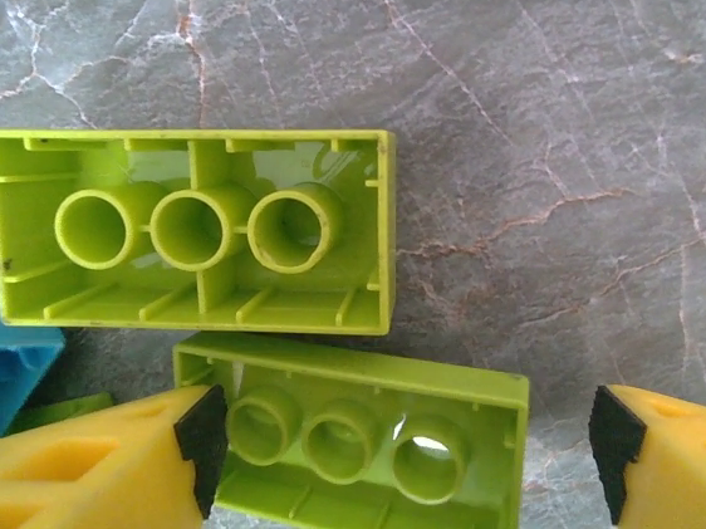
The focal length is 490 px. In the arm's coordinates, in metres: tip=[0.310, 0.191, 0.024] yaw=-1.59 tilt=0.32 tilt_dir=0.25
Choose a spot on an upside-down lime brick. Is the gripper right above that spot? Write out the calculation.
Upside-down lime brick: at (377, 429)
Going straight down, the gripper lands at: (409, 408)
Error right in the image ≈ -0.005 m
Error up in the image ≈ -0.002 m
Image right, in the arm's axes = (cos(yaw), sin(yaw)) = (cos(-1.59), sin(-1.59)) = (-0.019, -1.000)
Image up, in the arm's axes = (-sin(yaw), cos(yaw)) = (1.000, -0.019)
Move = error right * image right + error up * image up = -0.005 * (-0.019, -1.000) + (-0.002) * (1.000, -0.019) = (-0.002, 0.005) m
Goal = tip + move = (0.310, 0.191) + (-0.002, 0.005) = (0.308, 0.196) m
Distance to move = sqrt((-0.002)^2 + 0.005^2) = 0.005 m
Lined up (within 0.02 m)? 0.005 < 0.02, so yes
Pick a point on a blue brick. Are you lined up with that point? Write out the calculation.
Blue brick: at (23, 366)
Going straight down, the gripper lands at: (409, 408)
Error right in the image ≈ -0.072 m
Error up in the image ≈ 0.008 m
Image right, in the arm's axes = (cos(yaw), sin(yaw)) = (cos(-1.59), sin(-1.59)) = (-0.019, -1.000)
Image up, in the arm's axes = (-sin(yaw), cos(yaw)) = (1.000, -0.019)
Move = error right * image right + error up * image up = -0.072 * (-0.019, -1.000) + 0.008 * (1.000, -0.019) = (0.009, 0.072) m
Goal = tip + move = (0.310, 0.191) + (0.009, 0.072) = (0.319, 0.263) m
Distance to move = sqrt(0.009^2 + 0.072^2) = 0.073 m
Lined up (within 0.02 m)? 0.073 >= 0.02, so no
